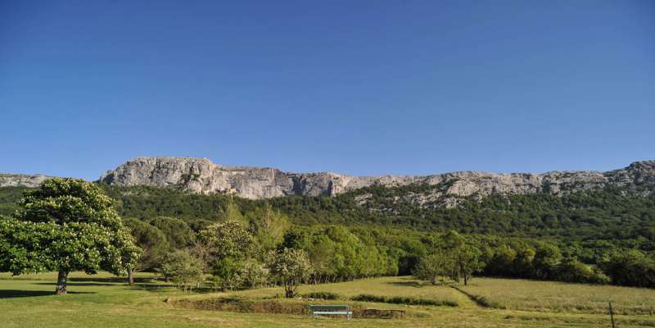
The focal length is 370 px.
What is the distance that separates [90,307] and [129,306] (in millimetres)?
2705

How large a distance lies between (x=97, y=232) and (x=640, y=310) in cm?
4276

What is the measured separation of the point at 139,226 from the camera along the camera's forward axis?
202 ft

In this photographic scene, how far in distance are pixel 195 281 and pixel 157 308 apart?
67.2 ft

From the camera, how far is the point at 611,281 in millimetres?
57188

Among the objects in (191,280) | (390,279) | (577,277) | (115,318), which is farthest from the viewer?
(390,279)

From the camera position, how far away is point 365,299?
36.2 meters

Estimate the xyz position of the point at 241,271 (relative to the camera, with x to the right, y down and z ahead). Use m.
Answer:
(-10.47, 12.95, 45.16)

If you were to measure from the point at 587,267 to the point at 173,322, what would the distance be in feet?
220

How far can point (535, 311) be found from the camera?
2769 centimetres

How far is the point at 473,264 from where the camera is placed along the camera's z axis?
6247cm

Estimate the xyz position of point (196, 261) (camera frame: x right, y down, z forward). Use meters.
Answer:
(-15.90, 11.84, 45.09)

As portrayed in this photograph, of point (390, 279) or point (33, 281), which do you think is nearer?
point (33, 281)

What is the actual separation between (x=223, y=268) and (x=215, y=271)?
3.70 feet

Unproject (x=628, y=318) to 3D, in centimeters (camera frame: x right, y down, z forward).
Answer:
(1869, 958, 2314)

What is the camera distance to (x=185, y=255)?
4519 centimetres

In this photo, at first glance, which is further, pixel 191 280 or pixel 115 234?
pixel 191 280

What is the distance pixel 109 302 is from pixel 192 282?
725 inches

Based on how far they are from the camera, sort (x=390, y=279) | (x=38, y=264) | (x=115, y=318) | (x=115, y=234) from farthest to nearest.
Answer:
(x=390, y=279)
(x=115, y=234)
(x=38, y=264)
(x=115, y=318)

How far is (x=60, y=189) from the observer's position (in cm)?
3388

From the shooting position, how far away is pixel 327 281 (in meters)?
69.8

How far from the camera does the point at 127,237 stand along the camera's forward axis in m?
36.5

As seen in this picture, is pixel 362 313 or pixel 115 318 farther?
pixel 362 313
